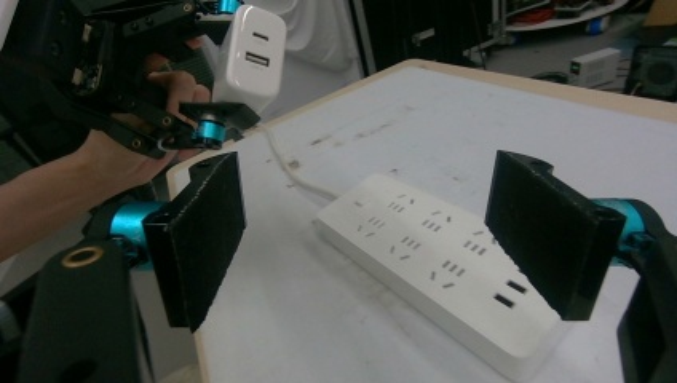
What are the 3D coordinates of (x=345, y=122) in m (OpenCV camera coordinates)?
(0.012, -0.114, 0.576)

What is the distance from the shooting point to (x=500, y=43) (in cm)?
248.6

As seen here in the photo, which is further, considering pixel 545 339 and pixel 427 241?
pixel 427 241

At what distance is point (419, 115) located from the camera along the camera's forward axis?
1.722ft

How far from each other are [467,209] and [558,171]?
102mm

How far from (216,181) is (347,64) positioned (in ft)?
6.346

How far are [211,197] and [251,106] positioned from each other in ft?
0.366

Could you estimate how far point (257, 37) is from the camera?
0.182 metres

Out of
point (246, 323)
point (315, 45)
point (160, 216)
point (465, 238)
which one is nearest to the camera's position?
point (160, 216)

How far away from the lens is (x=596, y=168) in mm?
335

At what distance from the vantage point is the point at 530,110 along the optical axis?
0.453m

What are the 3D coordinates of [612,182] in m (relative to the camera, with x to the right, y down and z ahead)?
(0.251, -0.007, 0.315)

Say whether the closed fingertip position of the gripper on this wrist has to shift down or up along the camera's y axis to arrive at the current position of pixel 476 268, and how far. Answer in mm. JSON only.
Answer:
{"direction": "down", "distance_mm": 49}

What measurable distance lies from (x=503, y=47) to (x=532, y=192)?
9.481ft

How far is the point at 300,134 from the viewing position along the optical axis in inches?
23.04

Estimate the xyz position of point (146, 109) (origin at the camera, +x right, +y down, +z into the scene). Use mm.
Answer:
(-109, -46, 196)

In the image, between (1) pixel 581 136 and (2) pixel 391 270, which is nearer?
(2) pixel 391 270

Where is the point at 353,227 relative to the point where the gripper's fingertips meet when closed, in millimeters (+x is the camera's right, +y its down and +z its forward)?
(5, 27, 202)

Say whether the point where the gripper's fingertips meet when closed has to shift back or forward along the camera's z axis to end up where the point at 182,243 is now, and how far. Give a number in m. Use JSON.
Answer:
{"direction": "back", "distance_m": 0.039}

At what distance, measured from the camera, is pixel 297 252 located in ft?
1.151

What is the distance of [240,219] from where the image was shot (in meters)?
0.111

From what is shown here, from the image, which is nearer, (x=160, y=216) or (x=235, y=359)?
(x=160, y=216)

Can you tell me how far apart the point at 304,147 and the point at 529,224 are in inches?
18.44

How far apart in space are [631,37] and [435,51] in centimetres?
127.8

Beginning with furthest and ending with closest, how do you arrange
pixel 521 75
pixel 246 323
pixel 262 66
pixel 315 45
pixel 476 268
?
pixel 521 75 > pixel 315 45 > pixel 246 323 > pixel 476 268 > pixel 262 66

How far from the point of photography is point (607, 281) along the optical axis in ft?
0.794

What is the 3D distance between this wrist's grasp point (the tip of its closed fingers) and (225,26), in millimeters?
155
